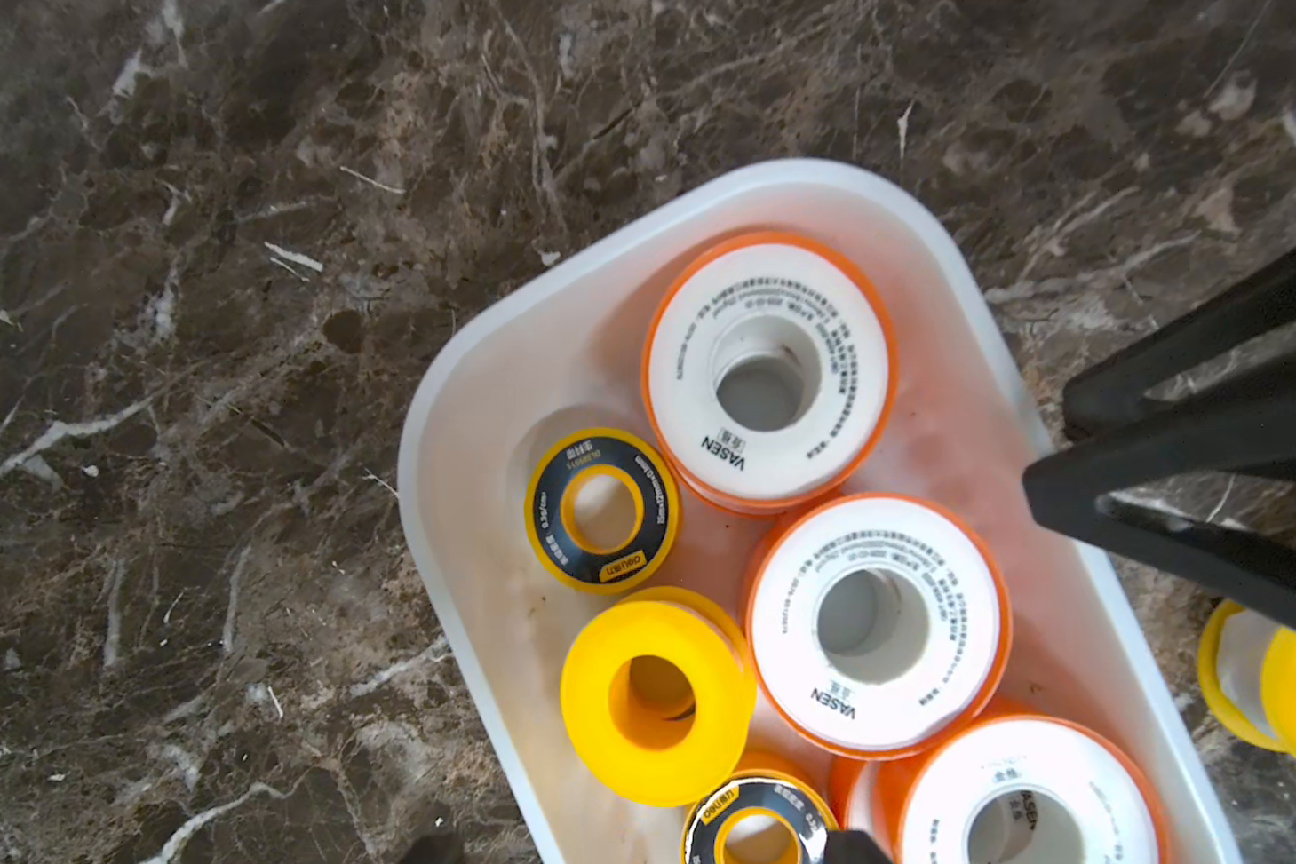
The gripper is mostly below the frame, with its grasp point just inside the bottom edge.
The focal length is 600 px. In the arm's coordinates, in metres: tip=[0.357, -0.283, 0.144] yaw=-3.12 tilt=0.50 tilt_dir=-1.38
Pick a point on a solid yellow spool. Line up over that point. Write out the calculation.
Solid yellow spool: at (661, 750)
Where the gripper would land: (667, 692)
Offset right in the picture ≈ -0.001 m
Offset up in the picture ≈ -0.012 m
Picture right, in the arm's axes = (cos(yaw), sin(yaw)) = (cos(-3.12), sin(-3.12)) = (-1.000, -0.022)
Picture up, in the arm's axes = (-sin(yaw), cos(yaw)) = (0.022, -1.000)
Move = offset right × picture right + offset up × picture up = -0.001 × (-1.000, -0.022) + (-0.012) × (0.022, -1.000) = (0.001, 0.012) m
New position = tip + move = (0.357, -0.283) + (0.001, 0.012) = (0.358, -0.271) m
Length of the move = √(0.001² + 0.012²) = 0.012 m
Lined up already (within 0.02 m)? 0.012 < 0.02, so yes
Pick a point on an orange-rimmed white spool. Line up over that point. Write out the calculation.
Orange-rimmed white spool: at (767, 358)
Where the gripper would land: (667, 692)
Offset right in the picture ≈ 0.032 m
Offset up in the picture ≈ 0.101 m
Picture right, in the arm's axes = (cos(yaw), sin(yaw)) = (cos(-3.12), sin(-3.12)) = (-1.000, -0.022)
Picture up, in the arm's axes = (-sin(yaw), cos(yaw)) = (0.022, -1.000)
Move = offset right × picture right + offset up × picture up = 0.032 × (-1.000, -0.022) + 0.101 × (0.022, -1.000) = (-0.030, -0.102) m
New position = tip + move = (0.357, -0.283) + (-0.030, -0.102) = (0.327, -0.385) m
Length of the move = √((-0.030)² + (-0.102)²) = 0.106 m
Lined up already (within 0.02 m)? 0.106 ≥ 0.02, so no
